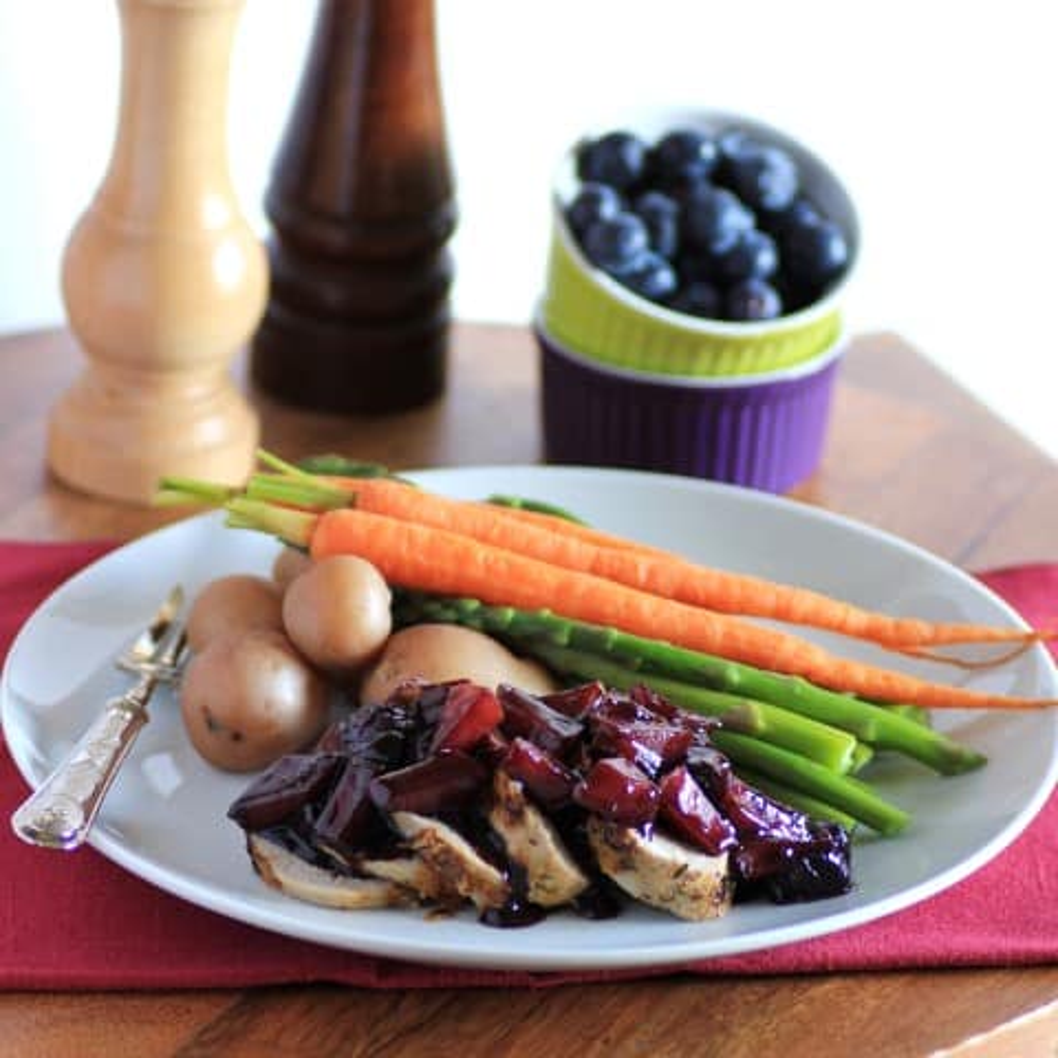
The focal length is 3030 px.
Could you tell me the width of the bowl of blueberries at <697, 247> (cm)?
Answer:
9.0 cm
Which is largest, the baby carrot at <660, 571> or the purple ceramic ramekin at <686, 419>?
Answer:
That would be the baby carrot.
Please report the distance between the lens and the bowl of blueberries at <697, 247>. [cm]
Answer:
The camera is 89.8 cm from the bowl of blueberries at <697, 247>.
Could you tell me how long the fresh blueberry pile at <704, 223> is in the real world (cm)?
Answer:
8.3 cm or so.
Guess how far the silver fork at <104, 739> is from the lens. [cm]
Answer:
Around 72.6 cm.
